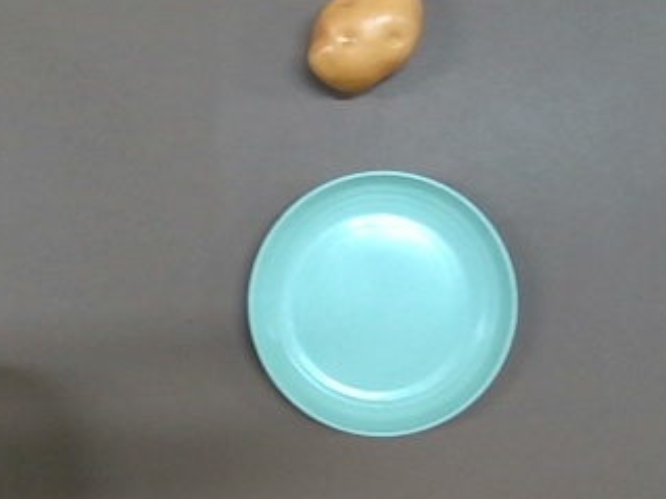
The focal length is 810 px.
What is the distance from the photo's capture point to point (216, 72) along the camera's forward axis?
2.015 feet

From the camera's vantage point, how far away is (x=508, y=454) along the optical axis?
0.621 m

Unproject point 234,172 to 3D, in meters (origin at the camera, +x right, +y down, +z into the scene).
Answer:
(-0.075, -0.058, 0.616)

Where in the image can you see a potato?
(366, 30)

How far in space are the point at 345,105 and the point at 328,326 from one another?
16.8 cm

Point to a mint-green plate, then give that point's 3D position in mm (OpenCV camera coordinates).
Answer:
(383,303), at (38, 42, 611)

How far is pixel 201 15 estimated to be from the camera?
24.13 inches

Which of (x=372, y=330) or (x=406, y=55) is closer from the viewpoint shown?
(x=406, y=55)

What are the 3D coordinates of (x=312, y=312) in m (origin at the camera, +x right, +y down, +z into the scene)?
(-0.016, 0.048, 0.610)

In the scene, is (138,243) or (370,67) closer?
(370,67)

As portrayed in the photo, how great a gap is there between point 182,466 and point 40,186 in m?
0.244

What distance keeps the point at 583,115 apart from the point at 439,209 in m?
0.131

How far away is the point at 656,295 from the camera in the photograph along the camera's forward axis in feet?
2.023

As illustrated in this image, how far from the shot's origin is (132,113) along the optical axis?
61.5 centimetres

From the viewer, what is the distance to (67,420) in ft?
2.041

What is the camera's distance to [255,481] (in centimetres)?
62.3

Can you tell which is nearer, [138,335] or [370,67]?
[370,67]

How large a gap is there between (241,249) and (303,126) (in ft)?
0.344

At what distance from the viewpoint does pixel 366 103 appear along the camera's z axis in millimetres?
614
